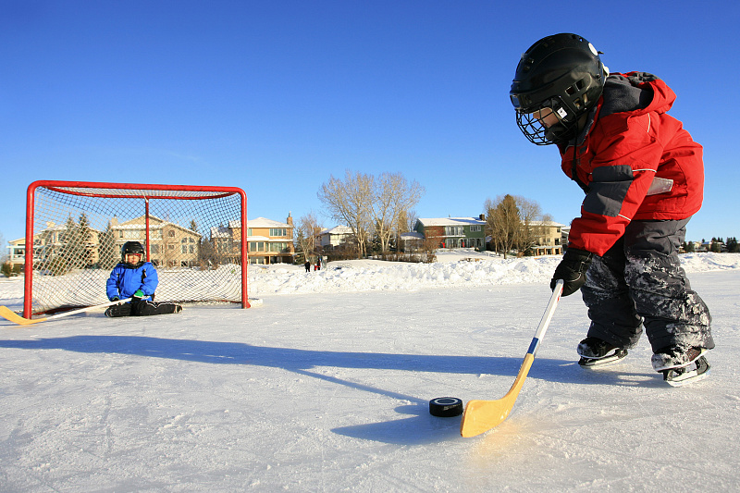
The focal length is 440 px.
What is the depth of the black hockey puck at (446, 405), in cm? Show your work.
Edges: (429, 407), (463, 407)
Actual size ≈ 11.1 cm
Apparent size = 463 - 429 = 34 px
Distance from the camera = focal length · actual size / apparent size = 440 · 11.1 / 34 = 143.6 cm
